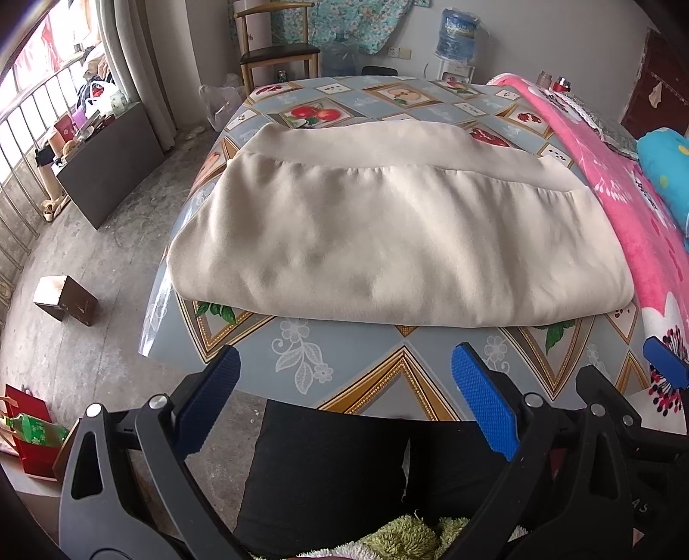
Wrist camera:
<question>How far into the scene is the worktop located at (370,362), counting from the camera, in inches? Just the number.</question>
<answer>7.2</answer>
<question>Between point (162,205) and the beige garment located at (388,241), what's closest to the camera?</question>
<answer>beige garment located at (388,241)</answer>
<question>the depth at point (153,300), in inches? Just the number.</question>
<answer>8.3</answer>
